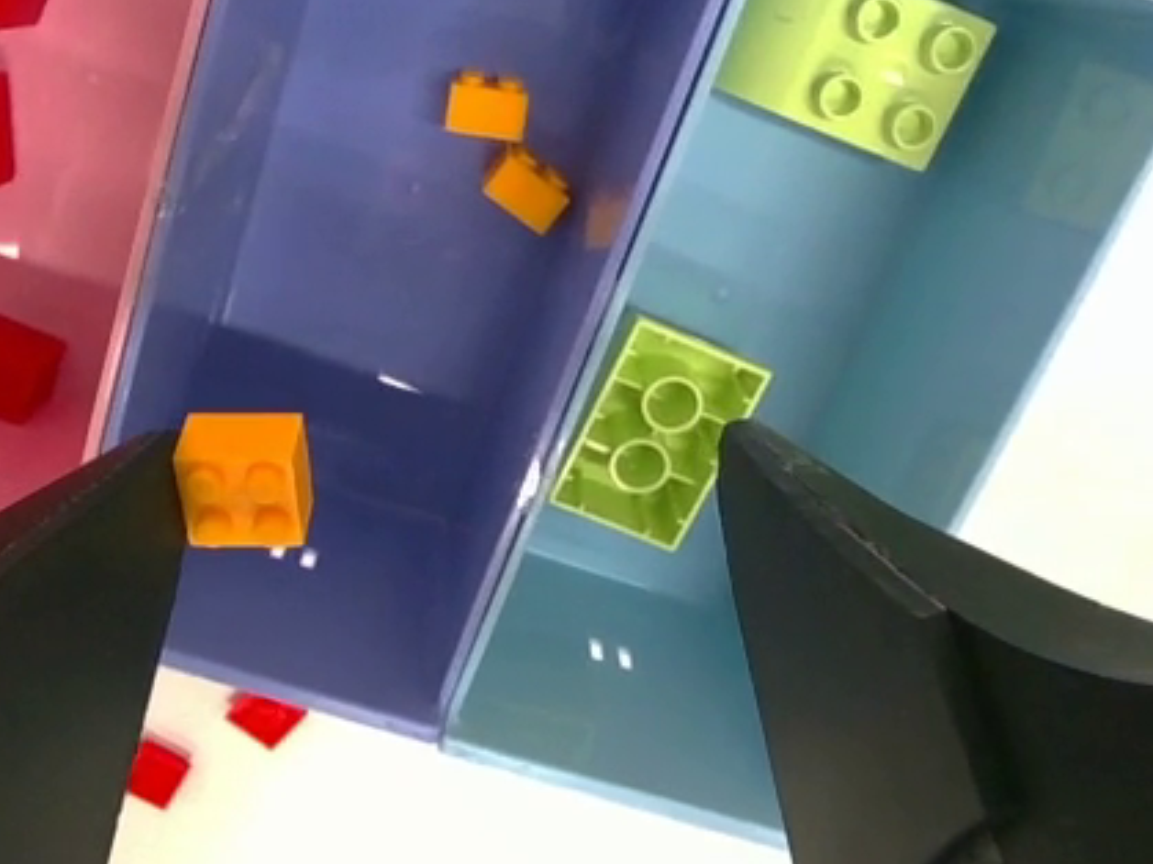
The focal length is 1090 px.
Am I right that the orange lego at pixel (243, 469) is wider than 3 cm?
no

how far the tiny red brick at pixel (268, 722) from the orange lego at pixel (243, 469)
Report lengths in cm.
17.0 cm

